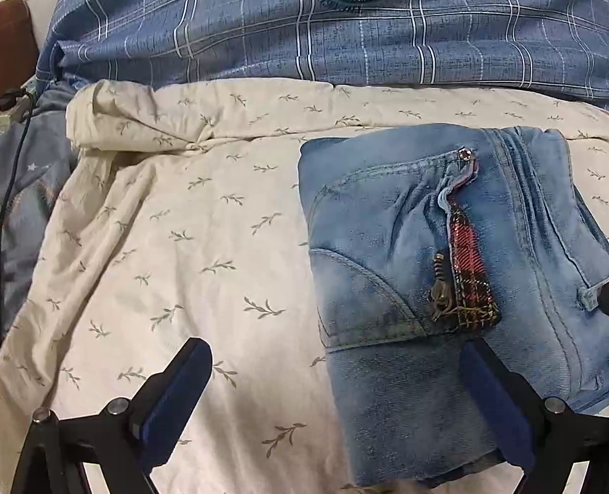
1. Estimate the camera's range to the spot at pixel <448, 2>. Answer in cm. Number only.
29.4
2. So how far is the spot at pixel <522, 401> from the spot at pixel <448, 2> in cm? Number only.
47.2
3. Calculate the distance from the spot at pixel <385, 493> to the spot at pixel <485, 251>. Answer in cm. Number only.
12.8
4. I'm trying to tell which is farther from the camera, the spot at pixel <447, 94> or the spot at pixel <425, 363>.
spot at pixel <447, 94>
5. Based on this photo, what's the distance between the spot at pixel <425, 363> and the spot at pixel <480, 207> in cm? Number only.
8.7
6. Identify whichever of the spot at pixel <485, 251> and the spot at pixel <522, 401> lies farther from the camera.
spot at pixel <485, 251>
7. Does the spot at pixel <480, 207> sit beyond the 20 cm mark from the camera? (Y/N)
N
8. What's the distance to the spot at pixel <385, 493> from the camera position in cm? Number only.
11.0
